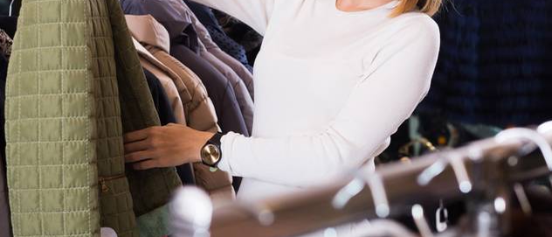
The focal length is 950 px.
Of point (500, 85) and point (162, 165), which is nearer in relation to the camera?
point (162, 165)

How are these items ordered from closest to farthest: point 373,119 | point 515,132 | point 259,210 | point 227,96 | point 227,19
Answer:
1. point 259,210
2. point 515,132
3. point 373,119
4. point 227,96
5. point 227,19

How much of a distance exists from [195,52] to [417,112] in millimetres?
1483

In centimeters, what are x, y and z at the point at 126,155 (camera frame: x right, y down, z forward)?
(-26, 6, 161)

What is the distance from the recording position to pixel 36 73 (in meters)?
1.38

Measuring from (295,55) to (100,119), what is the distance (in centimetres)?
35

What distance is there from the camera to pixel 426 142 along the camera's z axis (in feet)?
11.9

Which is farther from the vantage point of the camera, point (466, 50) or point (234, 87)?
point (466, 50)

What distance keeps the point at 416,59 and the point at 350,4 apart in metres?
0.20

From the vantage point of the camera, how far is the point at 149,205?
1674mm

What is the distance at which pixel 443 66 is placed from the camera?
11.4ft

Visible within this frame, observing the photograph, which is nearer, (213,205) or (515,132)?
(213,205)

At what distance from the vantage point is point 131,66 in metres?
1.62

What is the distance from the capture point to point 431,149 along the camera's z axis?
3.66 meters

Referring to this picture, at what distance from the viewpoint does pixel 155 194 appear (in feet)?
5.52

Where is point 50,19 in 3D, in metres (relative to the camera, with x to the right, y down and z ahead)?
(-0.33, -0.14, 1.37)

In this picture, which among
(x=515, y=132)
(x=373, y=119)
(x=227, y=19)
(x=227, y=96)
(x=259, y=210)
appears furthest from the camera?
(x=227, y=19)

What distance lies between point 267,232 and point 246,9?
109 centimetres

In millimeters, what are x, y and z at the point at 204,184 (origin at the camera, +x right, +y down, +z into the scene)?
(-167, 156, 2221)

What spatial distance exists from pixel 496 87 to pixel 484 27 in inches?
8.7

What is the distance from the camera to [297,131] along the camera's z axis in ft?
5.21

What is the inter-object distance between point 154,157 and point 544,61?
85.1 inches

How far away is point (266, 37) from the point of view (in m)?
1.72
